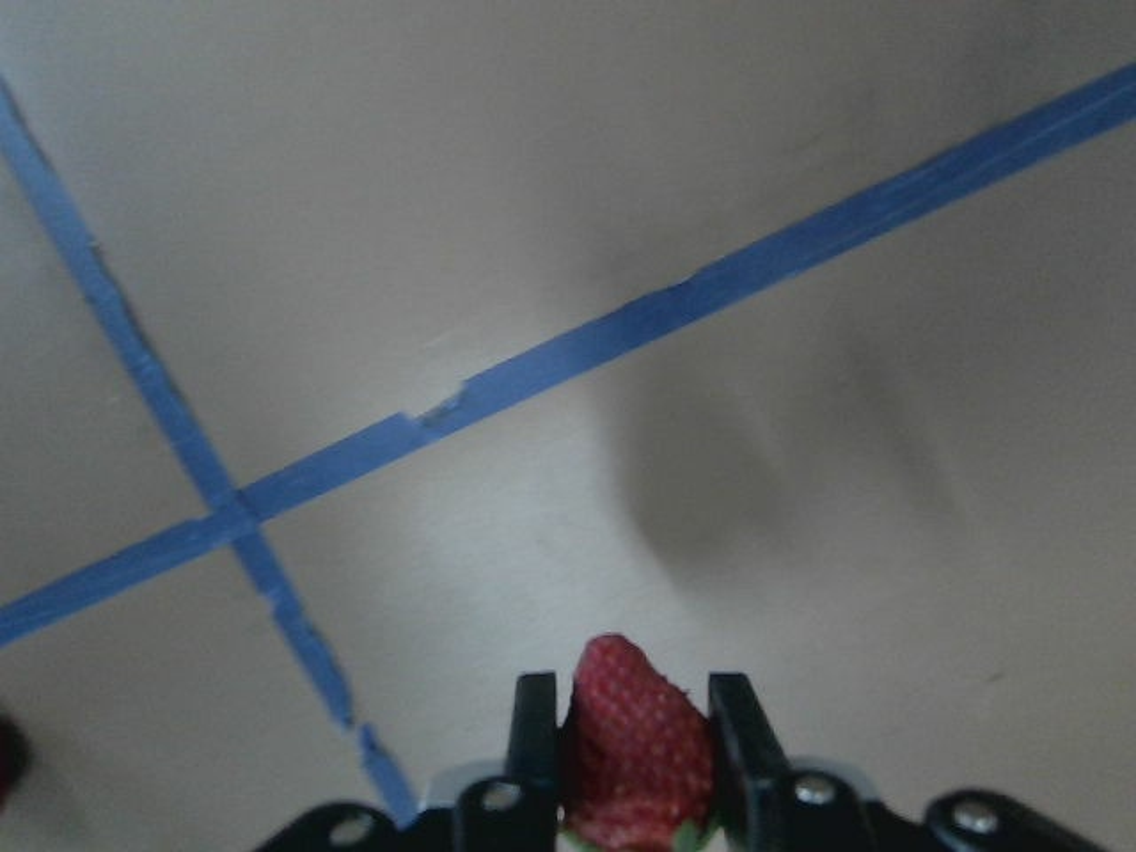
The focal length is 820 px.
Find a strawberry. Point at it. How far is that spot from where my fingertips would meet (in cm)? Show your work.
Where the fingertips would meet: pixel (633, 725), depth ≈ 16.0 cm
Strawberry: pixel (636, 755), depth ≈ 13.3 cm
Forward = object depth − fingertip depth = 13.3 − 16.0 = -2.7 cm
Right of the fingertips ≈ -0.2 cm
Down from the fingertips ≈ -0.5 cm
Straight-line distance = √(forward² + right² + down²) = √((-2.7)² + (-0.2)² + (-0.5)²) = 2.8 cm
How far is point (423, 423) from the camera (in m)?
0.193
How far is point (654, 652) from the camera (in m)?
0.199
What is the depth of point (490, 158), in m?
0.178
